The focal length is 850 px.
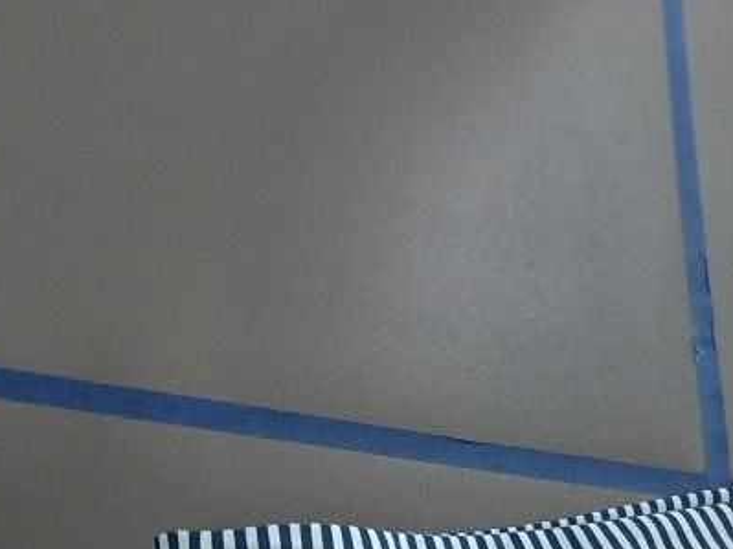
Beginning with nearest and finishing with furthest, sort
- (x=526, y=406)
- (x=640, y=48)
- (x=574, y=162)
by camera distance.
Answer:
(x=526, y=406) → (x=574, y=162) → (x=640, y=48)

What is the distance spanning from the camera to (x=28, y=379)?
257 mm

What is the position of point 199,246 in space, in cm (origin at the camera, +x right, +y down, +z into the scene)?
(-5.7, -1.0, 29.2)

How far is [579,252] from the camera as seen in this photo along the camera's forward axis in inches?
13.11

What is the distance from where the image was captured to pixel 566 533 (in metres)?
0.275

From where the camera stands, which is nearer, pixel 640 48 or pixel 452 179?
pixel 452 179

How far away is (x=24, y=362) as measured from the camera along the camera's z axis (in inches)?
10.19

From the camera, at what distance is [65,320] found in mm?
268

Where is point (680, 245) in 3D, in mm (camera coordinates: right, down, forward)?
(123, -11, 347)

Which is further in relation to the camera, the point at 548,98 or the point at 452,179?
the point at 548,98

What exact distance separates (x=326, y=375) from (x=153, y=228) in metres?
0.078

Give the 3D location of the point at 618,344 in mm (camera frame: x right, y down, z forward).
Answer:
(92, 26, 320)

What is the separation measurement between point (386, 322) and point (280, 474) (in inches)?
2.62

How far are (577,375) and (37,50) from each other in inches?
8.93

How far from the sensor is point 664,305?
333 millimetres

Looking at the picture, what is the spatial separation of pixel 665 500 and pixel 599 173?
0.131 meters

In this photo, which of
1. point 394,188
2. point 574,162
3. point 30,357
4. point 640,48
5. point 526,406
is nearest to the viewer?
point 30,357

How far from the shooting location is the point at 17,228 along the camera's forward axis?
0.277 metres

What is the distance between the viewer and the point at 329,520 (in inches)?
10.35

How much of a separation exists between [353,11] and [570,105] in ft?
0.316

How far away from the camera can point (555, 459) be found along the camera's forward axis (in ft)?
0.962

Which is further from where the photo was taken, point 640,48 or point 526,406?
point 640,48

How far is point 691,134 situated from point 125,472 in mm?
268
